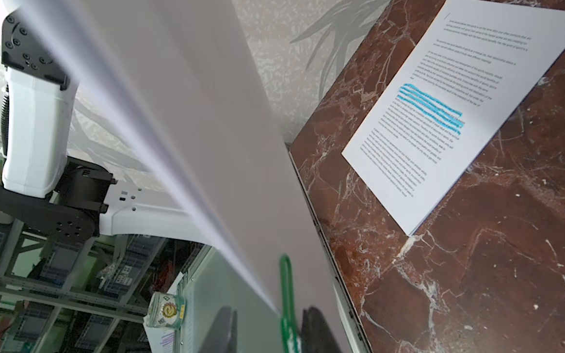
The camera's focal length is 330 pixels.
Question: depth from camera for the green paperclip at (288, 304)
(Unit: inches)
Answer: 3.7 in

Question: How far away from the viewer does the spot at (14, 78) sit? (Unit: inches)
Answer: 11.5 in

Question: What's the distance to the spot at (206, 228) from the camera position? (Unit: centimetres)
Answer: 7.8 cm

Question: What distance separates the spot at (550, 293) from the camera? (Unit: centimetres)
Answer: 31.1 cm

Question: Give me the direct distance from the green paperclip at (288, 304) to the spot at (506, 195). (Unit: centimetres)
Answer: 35.7 cm

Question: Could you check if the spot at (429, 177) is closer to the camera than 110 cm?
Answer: yes

